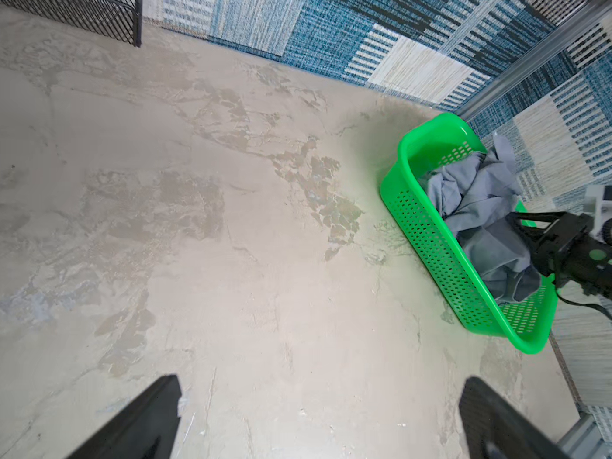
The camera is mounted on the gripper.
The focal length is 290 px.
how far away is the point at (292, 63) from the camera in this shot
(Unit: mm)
approx. 561 mm
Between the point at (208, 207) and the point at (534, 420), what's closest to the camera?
the point at (208, 207)
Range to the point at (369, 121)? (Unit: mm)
approx. 586 mm
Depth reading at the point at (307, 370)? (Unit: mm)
approx. 354 mm
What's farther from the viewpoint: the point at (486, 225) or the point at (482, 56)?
the point at (482, 56)
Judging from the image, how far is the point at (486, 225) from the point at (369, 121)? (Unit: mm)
approx. 286 mm
